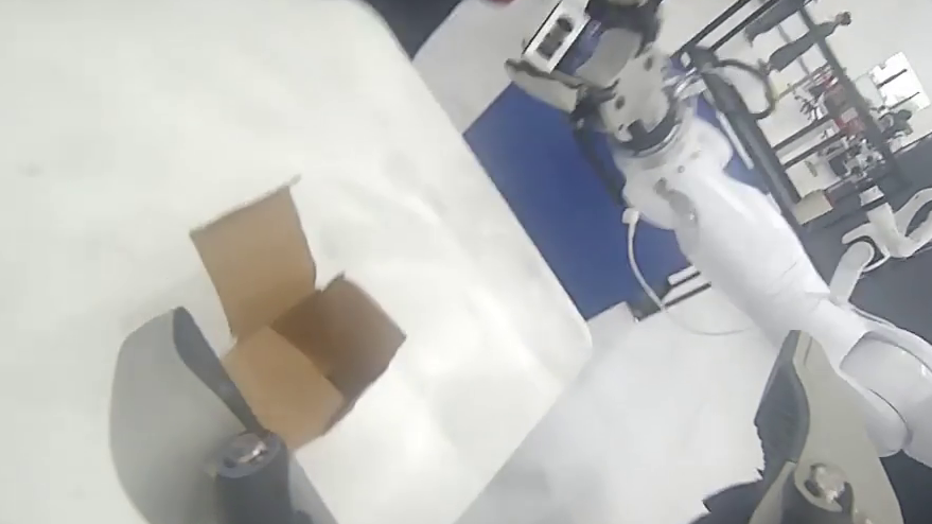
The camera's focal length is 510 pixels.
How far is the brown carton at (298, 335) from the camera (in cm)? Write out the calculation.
Actual size ≈ 14.5 cm
Opposite edges: (211, 223), (352, 404)
Size in the image = √((352 - 211)² + (404 - 223)²) = 229 px
Distance = focal length · actual size / size in the image = 510 · 14.5 / 229 = 32.3 cm
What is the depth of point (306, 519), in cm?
7.2
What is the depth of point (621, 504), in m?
1.647
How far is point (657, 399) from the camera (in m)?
2.048
